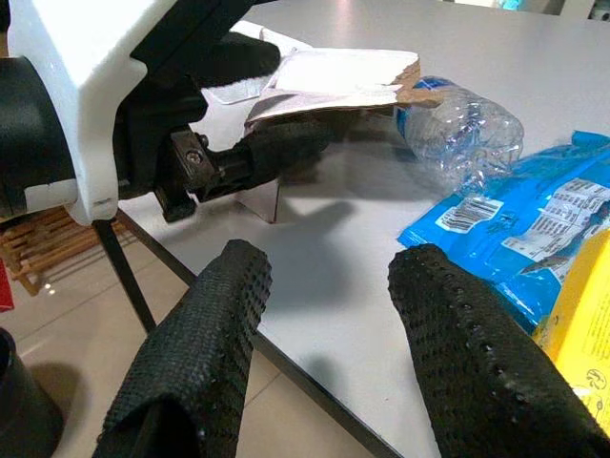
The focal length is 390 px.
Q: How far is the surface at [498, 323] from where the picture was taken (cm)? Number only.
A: 6.4
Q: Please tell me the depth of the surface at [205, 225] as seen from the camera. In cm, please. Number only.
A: 20.9
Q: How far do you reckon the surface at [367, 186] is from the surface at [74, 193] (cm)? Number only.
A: 14.9
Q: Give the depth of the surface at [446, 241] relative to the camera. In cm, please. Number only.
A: 18.2
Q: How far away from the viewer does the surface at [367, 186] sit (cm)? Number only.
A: 22.5
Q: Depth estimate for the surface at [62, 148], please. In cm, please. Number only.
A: 11.7
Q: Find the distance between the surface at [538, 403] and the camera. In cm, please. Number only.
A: 5.5
